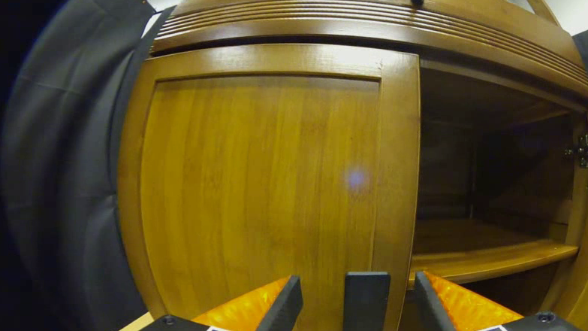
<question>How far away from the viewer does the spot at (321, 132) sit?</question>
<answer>Around 18.4 cm.</answer>
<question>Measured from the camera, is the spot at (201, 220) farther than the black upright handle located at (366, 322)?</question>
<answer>Yes</answer>
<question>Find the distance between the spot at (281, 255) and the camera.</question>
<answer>Somewhere near 18.8 cm.</answer>
